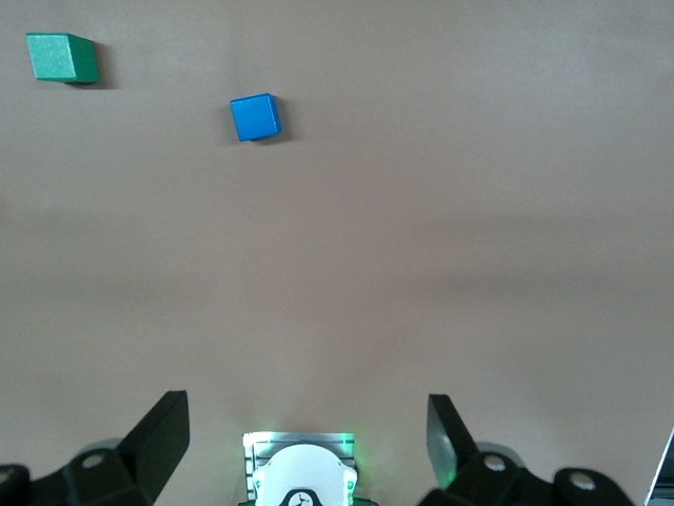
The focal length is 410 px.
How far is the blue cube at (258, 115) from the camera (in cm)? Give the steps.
Actual size ≈ 5.4 cm
Edges: (235, 122), (277, 111)
Apparent size = √((277 - 235)² + (122 - 111)²) = 43 px
Depth = focal length · actual size / apparent size = 410 · 5.4 / 43 = 51.5 cm
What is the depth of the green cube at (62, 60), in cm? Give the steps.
Actual size ≈ 5.3 cm
Edges: (62, 33), (62, 81)
Apparent size = 81 - 33 = 48 px
Depth = focal length · actual size / apparent size = 410 · 5.3 / 48 = 45.3 cm
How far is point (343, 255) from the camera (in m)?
0.609
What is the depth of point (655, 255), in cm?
61.6
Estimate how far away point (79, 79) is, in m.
0.489
